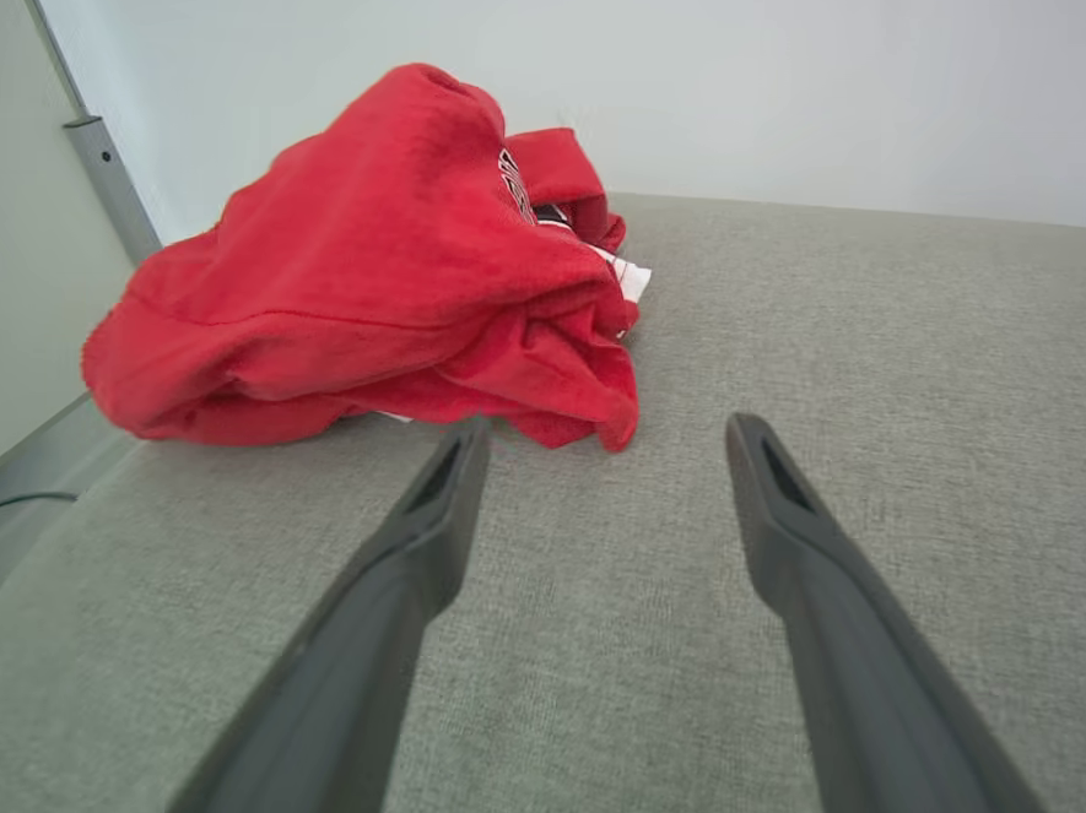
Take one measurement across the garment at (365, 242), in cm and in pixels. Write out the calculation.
Real size ≈ 11.1 cm
Opposite edges: (363, 413), (368, 88)
Size in pixels = √((368 - 363)² + (413 - 88)²) = 325 px
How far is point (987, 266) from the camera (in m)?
0.31
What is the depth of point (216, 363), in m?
0.18
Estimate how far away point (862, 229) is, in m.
0.35
